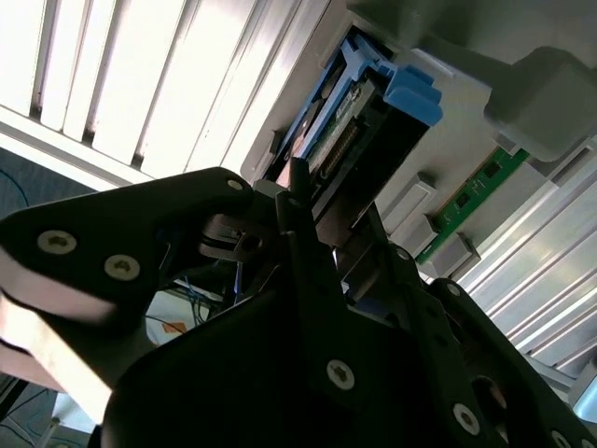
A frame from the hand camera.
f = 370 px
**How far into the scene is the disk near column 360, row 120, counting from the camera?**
11.6 centimetres

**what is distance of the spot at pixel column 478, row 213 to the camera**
29.5 centimetres

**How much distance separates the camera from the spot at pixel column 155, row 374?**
5.9 centimetres

